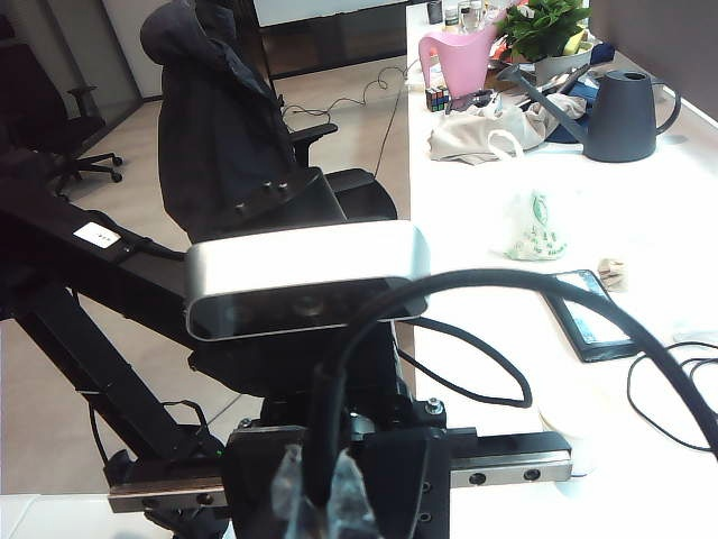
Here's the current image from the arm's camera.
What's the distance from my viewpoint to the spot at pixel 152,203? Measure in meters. 3.248 m.
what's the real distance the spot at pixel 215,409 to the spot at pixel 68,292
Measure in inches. Somewhere around 59.6 in.
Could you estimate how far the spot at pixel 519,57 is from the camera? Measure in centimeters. The depth is 144.9 cm.
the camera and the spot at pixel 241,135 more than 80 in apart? Nope
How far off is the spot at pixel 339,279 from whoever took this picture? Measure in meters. Maybe 0.145 m.
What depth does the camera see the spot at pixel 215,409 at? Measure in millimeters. Somewhere near 1815 mm.
